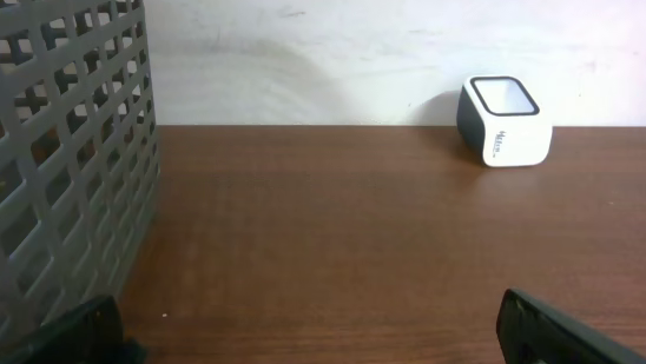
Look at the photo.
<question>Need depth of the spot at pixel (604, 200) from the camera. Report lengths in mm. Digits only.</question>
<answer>446</answer>
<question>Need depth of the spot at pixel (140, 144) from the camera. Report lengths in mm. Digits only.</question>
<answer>335</answer>
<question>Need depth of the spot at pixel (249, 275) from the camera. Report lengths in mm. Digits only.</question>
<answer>337</answer>
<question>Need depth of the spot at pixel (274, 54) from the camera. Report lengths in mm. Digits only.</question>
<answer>571</answer>
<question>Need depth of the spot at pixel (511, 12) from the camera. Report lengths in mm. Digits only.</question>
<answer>542</answer>
